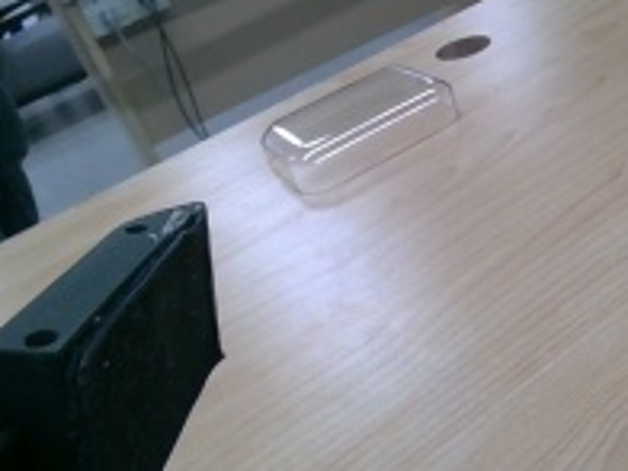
What's the camera depth reading for the spot at pixel (543, 446)?
0.25 m
Which of the two, the spot at pixel (30, 78) or the spot at pixel (97, 4), is further from the camera?
The spot at pixel (30, 78)
How far does the camera sit from the spot at pixel (430, 209)?
0.40 m
camera to the spot at pixel (78, 20) distance pls
1.85 m
What's nearer the camera in this picture, the spot at pixel (107, 78) or the spot at pixel (578, 46)?
The spot at pixel (578, 46)
Please determine how far apart the spot at pixel (97, 4) and the spot at pixel (543, 446) are.
1.84 m
